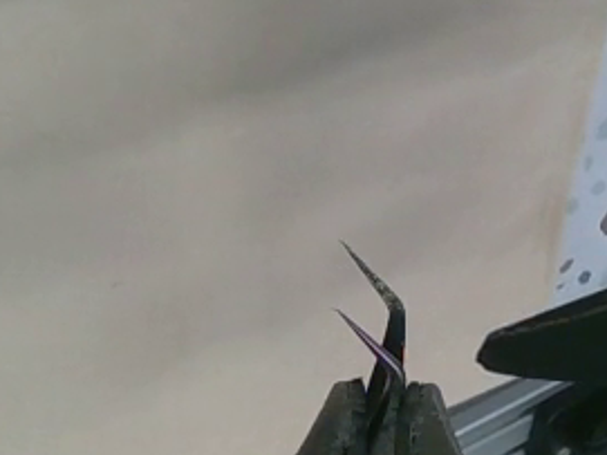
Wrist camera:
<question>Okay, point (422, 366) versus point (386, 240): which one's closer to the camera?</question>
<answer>point (386, 240)</answer>
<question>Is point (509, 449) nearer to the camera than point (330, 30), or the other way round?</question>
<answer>point (330, 30)</answer>
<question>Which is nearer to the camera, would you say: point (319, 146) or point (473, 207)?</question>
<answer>point (319, 146)</answer>
